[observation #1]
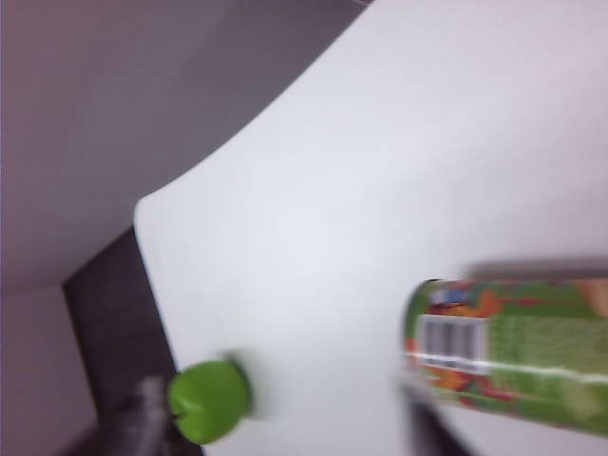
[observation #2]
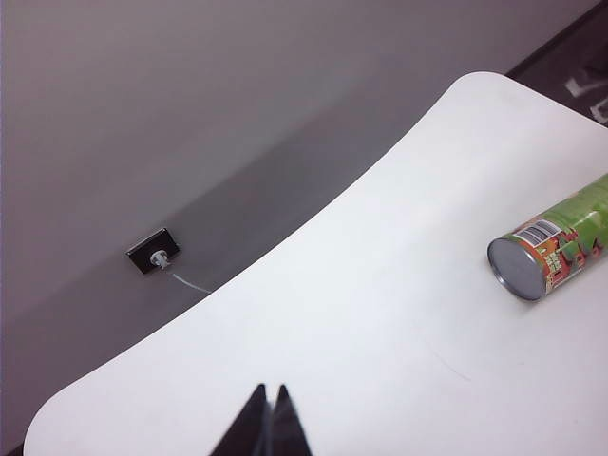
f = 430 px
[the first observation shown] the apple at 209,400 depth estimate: 0.425m
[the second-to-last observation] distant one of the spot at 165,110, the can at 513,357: the spot at 165,110
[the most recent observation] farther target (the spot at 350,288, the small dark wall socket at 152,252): the small dark wall socket at 152,252
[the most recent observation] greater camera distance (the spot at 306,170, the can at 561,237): the spot at 306,170
